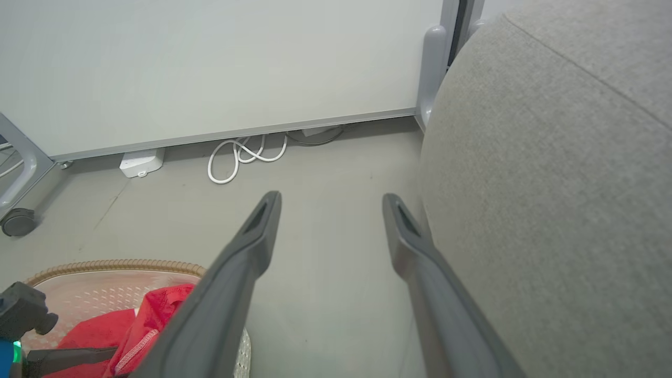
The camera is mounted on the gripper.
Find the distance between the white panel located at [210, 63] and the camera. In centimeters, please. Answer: 47.9 centimeters
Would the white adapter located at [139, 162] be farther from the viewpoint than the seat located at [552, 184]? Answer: yes
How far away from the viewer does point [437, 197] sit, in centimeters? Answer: 28.1 centimeters
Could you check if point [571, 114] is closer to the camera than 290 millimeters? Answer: yes
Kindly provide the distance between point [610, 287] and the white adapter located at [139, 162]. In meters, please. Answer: 0.806 meters
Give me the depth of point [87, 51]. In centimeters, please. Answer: 44.5 centimeters
